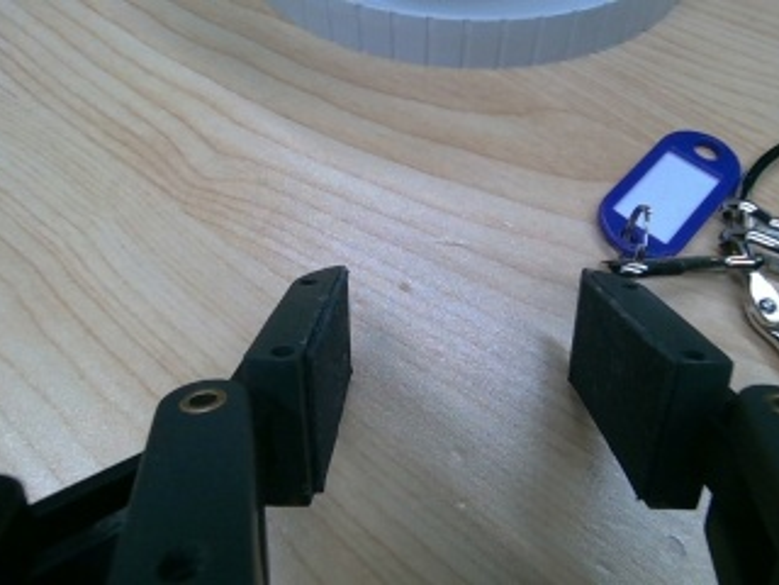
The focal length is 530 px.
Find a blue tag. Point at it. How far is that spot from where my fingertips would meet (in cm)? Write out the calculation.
Where the fingertips would meet: pixel (462, 323), depth: about 11.2 cm
Blue tag: pixel (685, 176), depth: about 13.1 cm
Ahead = object depth - fingertip depth = 13.1 - 11.2 = 1.9 cm
Right of the fingertips: about 5.7 cm
Down from the fingertips: about -3.5 cm
Straight-line distance = sqrt(ahead^2 + right^2 + down^2) = sqrt(1.9^2 + 5.7^2 + (-3.5)^2) = 7.0 cm
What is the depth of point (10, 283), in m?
0.120
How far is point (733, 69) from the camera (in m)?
0.155
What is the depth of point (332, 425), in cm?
8.0
